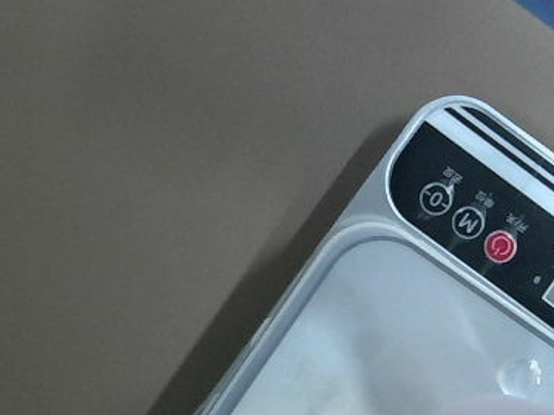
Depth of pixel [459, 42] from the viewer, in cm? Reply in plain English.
The estimated depth of pixel [459, 42] from the camera is 26.8 cm.
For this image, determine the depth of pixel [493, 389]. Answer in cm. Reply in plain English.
Relative to the camera, pixel [493, 389] sits at a depth of 24.1 cm.
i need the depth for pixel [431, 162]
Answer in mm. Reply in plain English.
From where the picture was taken, pixel [431, 162] is about 252 mm away.
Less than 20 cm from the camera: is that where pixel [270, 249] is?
nope
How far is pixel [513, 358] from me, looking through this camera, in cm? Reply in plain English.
The z-distance from the camera to pixel [513, 358] is 23.9 cm.
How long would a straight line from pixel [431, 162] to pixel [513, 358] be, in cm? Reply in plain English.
The estimated distance from pixel [513, 358] to pixel [431, 162] is 7.4 cm.
